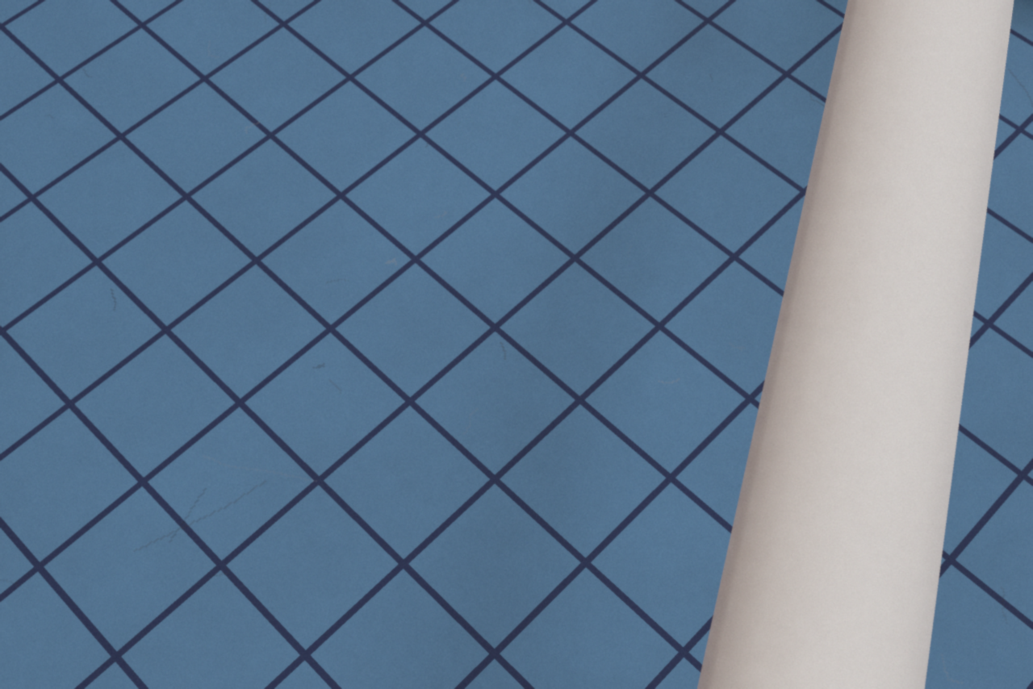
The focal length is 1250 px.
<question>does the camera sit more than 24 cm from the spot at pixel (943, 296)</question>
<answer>no</answer>
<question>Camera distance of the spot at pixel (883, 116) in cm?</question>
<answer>around 12.1 cm</answer>
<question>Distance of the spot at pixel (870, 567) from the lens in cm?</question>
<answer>around 9.7 cm</answer>
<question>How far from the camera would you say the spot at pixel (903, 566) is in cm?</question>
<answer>around 9.9 cm</answer>
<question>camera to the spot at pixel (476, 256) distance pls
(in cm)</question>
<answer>around 37.1 cm</answer>
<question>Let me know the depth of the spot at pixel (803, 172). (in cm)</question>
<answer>around 38.6 cm</answer>
